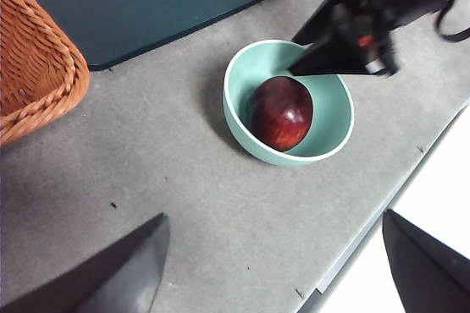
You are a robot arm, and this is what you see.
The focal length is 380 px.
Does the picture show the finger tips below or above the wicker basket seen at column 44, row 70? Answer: below
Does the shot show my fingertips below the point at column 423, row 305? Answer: no
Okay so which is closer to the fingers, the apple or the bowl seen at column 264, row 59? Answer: apple
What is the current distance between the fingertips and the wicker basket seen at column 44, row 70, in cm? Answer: 23.4
